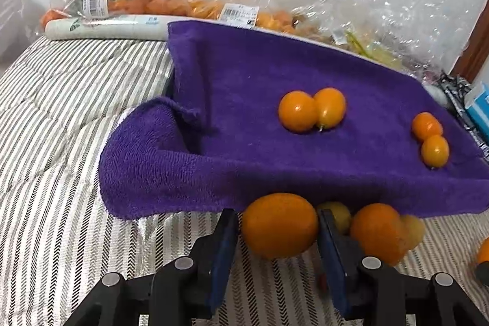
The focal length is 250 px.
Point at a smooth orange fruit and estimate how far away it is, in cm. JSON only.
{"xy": [279, 226], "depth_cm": 10.3}
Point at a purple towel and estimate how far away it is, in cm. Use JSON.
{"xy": [209, 146], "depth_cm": 16.8}
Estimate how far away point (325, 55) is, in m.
0.293
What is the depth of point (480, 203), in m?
0.210
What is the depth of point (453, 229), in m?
0.187
